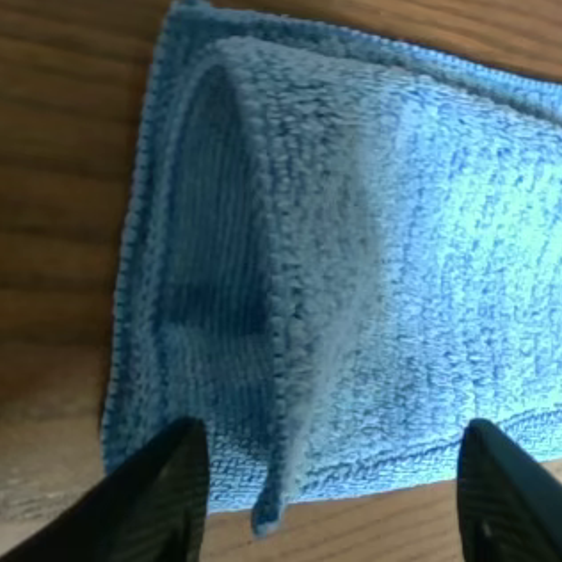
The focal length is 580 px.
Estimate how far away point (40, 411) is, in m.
0.11
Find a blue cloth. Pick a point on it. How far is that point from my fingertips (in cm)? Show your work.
Where the fingertips would meet: pixel (322, 447), depth ≈ 9.5 cm
Blue cloth: pixel (443, 242), depth ≈ 14.7 cm
Ahead = object depth - fingertip depth = 14.7 - 9.5 = 5.2 cm
Right of the fingertips ≈ 3.0 cm
Down from the fingertips ≈ -3.4 cm
Distance = √(ahead² + right² + down²) = √(5.2² + 3.0² + (-3.4)²) = 6.9 cm
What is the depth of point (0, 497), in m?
0.10
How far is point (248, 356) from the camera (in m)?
0.12
